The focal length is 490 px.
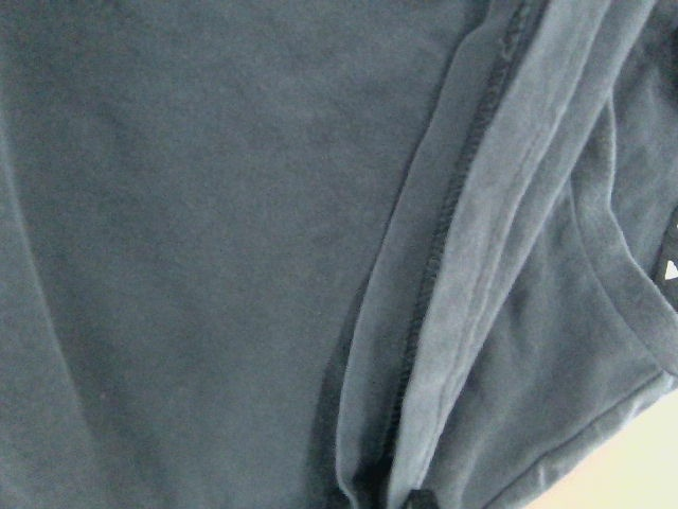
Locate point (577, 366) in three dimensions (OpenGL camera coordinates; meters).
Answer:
(0.085, -0.040, -0.174)

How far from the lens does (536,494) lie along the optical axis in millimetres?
177

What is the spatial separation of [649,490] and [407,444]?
0.11m

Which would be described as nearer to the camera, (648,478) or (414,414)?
(414,414)

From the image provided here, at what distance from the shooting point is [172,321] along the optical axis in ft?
0.47

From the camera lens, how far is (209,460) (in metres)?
0.15

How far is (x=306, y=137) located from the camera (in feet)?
0.48

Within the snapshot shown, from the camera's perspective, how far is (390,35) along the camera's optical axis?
0.15 m

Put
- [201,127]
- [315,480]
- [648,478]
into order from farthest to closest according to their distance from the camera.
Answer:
[648,478] → [315,480] → [201,127]

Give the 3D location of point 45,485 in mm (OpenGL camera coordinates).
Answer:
(-84, -66, -138)

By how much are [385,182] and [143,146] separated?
0.07m

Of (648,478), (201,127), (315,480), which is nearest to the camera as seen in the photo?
(201,127)

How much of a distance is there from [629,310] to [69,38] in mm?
196

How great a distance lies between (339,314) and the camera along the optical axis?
15.4 cm

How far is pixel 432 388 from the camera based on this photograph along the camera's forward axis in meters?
0.15

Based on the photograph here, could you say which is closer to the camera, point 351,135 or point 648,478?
point 351,135

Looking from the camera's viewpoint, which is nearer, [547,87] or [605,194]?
[547,87]

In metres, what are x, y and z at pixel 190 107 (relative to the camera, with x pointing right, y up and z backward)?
(-0.042, 0.041, -0.138)

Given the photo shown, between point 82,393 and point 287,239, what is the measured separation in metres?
0.07

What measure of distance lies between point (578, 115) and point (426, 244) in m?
0.06

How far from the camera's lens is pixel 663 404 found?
184 millimetres

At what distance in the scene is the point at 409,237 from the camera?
0.501 feet

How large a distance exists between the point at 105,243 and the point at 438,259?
97 mm
